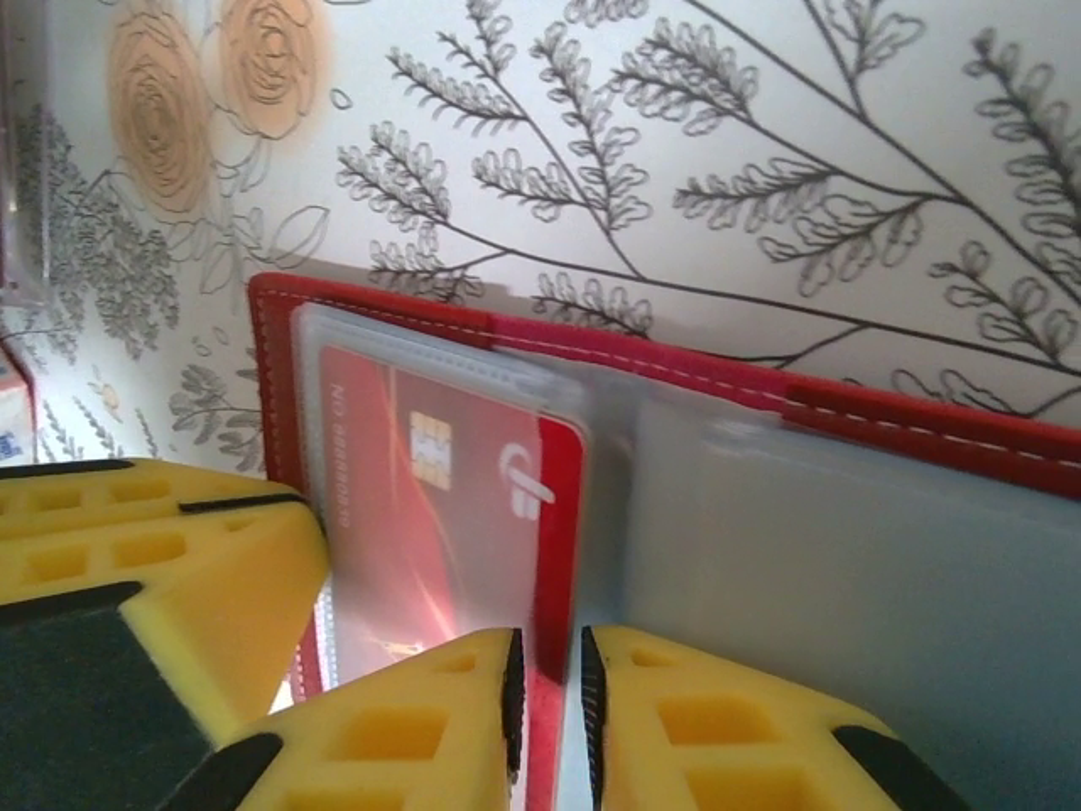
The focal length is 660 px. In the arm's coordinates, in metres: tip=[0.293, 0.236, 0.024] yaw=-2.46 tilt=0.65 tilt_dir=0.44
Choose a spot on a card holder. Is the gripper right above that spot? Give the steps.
Card holder: pixel (733, 455)
Going straight down, the gripper lands at: (558, 651)
Offset right in the picture: about 0.022 m
Offset up in the picture: about 0.034 m
Picture right, in the arm's axes = (cos(yaw), sin(yaw)) = (cos(-2.46), sin(-2.46)) = (-0.777, -0.630)
Picture up, in the arm's axes = (-sin(yaw), cos(yaw)) = (0.630, -0.777)
Move = offset right * picture right + offset up * picture up = 0.022 * (-0.777, -0.630) + 0.034 * (0.630, -0.777) = (0.004, -0.040) m
Goal = tip + move = (0.293, 0.236) + (0.004, -0.040) = (0.297, 0.196) m
Distance to move = sqrt(0.004^2 + (-0.040)^2) = 0.040 m
Lined up (within 0.02 m)? 0.040 >= 0.02, so no
